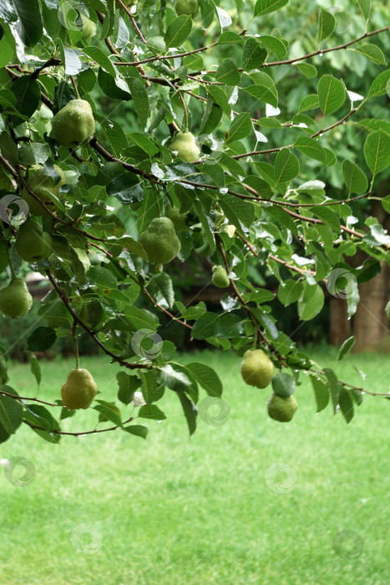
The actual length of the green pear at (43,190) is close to six centimetres.
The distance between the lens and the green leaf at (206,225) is one hundred twenty centimetres.
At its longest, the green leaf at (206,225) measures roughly six centimetres.
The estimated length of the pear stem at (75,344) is seven centimetres.
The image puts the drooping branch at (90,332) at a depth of one hundred forty-three centimetres.
